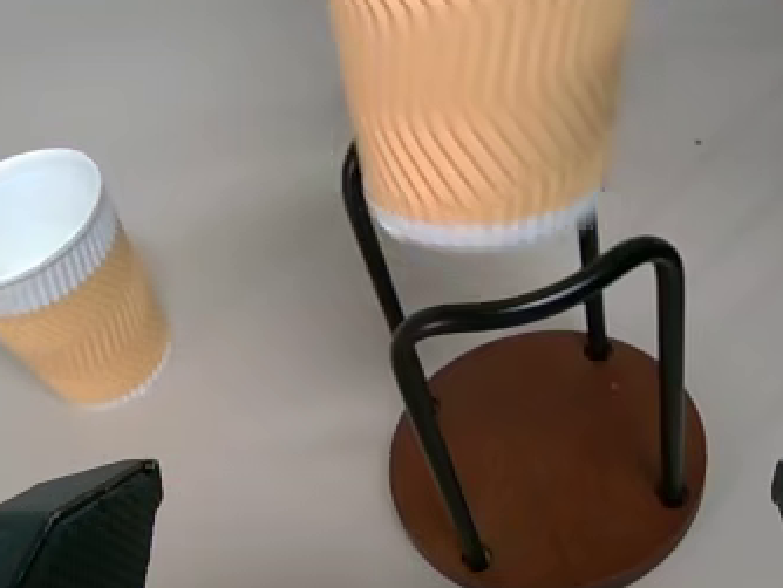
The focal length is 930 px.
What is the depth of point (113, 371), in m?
0.367
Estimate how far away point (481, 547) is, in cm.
28.4
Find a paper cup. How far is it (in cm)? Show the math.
Pixel: (64, 298)
Endpoints: (2, 340), (116, 216)
Size in pixels = √((116 − 2)² + (340 − 216)²) = 168 px
Actual size ≈ 6.4 cm
Distance from the camera = focal length × actual size / size in pixels = 930 × 6.4 / 168 = 35.4 cm
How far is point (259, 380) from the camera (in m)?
0.368
